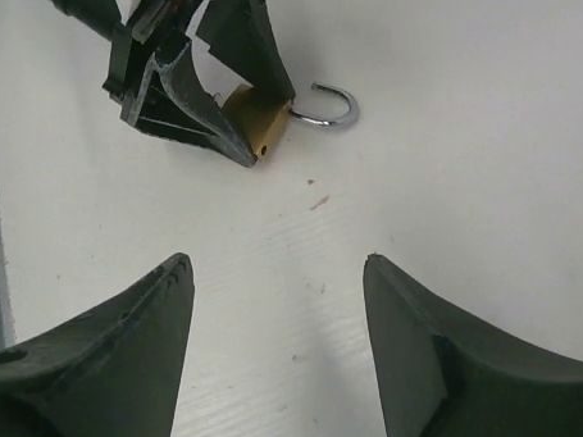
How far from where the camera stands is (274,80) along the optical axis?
0.32m

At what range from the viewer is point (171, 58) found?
22.1 centimetres

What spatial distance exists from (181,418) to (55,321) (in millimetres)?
115

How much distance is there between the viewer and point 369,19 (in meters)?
0.36

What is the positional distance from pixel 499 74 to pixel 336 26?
0.392 ft

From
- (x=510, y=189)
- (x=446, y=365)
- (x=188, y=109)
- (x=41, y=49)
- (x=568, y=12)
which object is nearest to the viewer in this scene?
(x=446, y=365)

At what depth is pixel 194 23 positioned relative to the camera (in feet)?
1.25

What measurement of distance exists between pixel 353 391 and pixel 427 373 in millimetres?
214

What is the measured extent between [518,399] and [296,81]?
1.066ft

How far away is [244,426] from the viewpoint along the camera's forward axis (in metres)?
0.30

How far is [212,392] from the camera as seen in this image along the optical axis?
30.5 centimetres

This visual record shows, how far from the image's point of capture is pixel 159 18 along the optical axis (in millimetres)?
223

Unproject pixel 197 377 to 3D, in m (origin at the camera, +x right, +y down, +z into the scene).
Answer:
(-0.058, 0.098, 0.310)

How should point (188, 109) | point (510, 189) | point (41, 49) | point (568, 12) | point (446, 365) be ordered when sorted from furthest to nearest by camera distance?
point (41, 49), point (568, 12), point (510, 189), point (188, 109), point (446, 365)

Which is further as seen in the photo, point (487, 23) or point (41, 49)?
point (41, 49)

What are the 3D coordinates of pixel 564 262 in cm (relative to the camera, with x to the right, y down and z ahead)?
(15.5, 2.5, 28.5)

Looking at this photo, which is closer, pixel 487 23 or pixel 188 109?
pixel 188 109

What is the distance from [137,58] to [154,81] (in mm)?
14

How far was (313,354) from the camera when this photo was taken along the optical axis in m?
0.30

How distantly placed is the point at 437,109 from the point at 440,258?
0.327 ft

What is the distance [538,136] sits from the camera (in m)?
0.31

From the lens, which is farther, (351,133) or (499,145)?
(351,133)

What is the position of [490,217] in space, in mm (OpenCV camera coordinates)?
(119, -1, 301)
